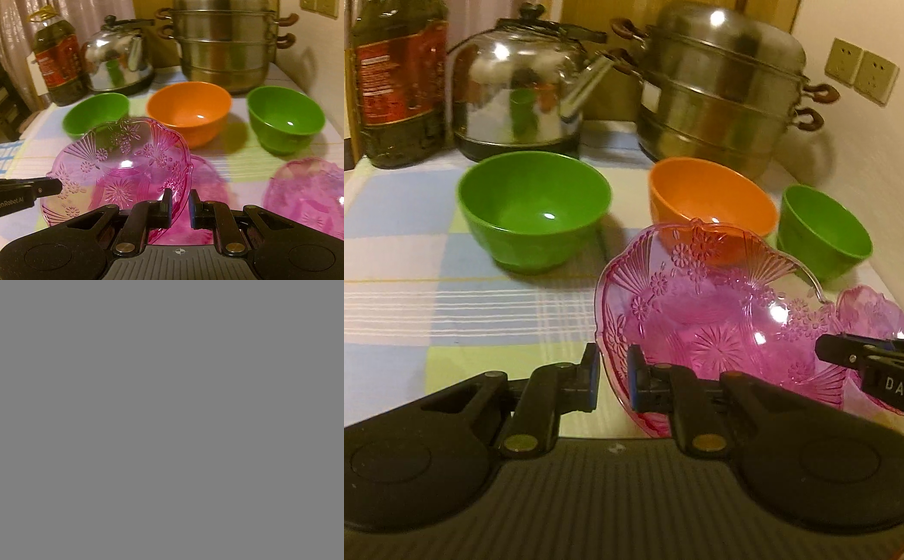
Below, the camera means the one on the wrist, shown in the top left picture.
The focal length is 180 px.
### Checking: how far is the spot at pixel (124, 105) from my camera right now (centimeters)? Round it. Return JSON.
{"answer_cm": 38}

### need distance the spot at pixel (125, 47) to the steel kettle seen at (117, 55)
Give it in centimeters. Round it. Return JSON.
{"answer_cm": 3}

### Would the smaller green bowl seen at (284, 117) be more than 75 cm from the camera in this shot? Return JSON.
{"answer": false}

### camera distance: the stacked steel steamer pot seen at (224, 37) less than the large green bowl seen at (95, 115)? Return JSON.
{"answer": true}

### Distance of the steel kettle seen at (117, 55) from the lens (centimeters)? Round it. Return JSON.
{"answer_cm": 46}

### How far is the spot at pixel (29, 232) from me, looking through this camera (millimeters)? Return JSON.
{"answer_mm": 238}

